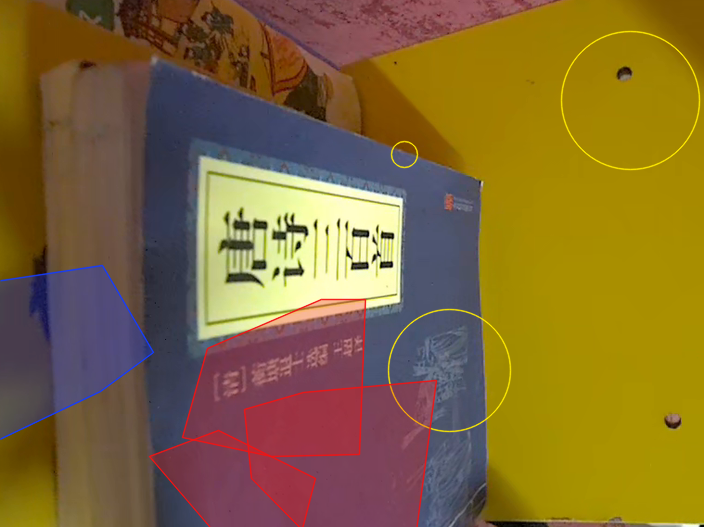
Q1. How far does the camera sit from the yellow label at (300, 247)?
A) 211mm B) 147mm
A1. B

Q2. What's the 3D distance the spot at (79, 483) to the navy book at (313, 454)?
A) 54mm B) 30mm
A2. A

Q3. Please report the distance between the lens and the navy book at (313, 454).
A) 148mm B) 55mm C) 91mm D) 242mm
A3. A

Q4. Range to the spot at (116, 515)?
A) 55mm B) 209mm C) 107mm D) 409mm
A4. C

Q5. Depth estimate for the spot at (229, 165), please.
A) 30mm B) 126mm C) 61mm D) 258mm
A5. B

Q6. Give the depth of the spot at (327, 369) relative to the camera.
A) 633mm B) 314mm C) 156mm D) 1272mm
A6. C

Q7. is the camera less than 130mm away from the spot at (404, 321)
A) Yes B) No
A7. B

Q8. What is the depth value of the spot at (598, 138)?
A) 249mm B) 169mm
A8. A

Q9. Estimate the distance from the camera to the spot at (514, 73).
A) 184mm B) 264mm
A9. B

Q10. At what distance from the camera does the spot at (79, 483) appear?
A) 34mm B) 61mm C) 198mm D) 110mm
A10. D

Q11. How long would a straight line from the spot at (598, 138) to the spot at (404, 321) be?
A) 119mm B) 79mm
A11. A

